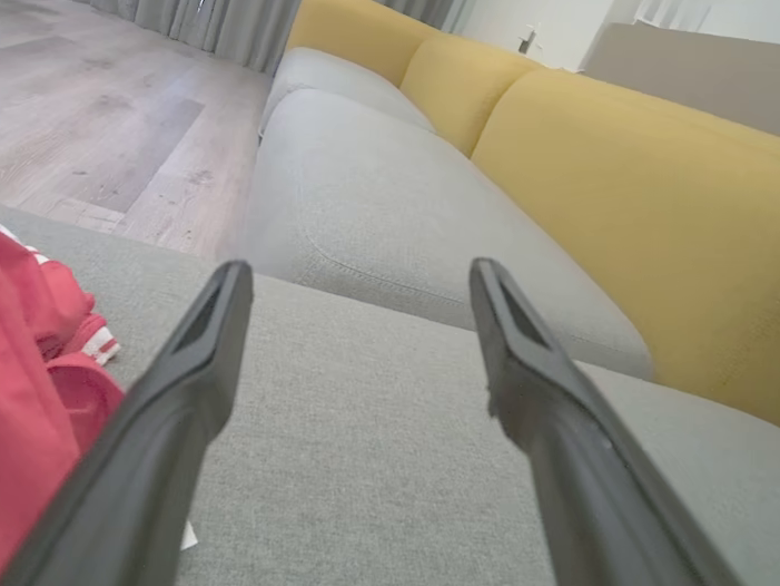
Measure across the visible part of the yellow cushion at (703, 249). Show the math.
Physical size ≈ 40.5 cm
Edges: (655, 363), (754, 130)
Size in the image = √((754 - 655)² + (363 - 130)²) = 253 px
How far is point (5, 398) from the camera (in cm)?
15.2
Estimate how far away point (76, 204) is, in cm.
116.3
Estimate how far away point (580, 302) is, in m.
0.775
